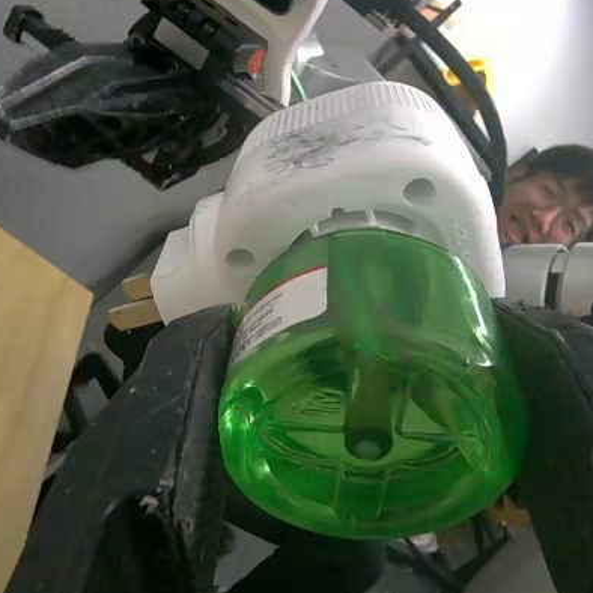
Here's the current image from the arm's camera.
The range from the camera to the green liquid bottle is 78 millimeters.
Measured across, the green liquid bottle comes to 37 millimeters.
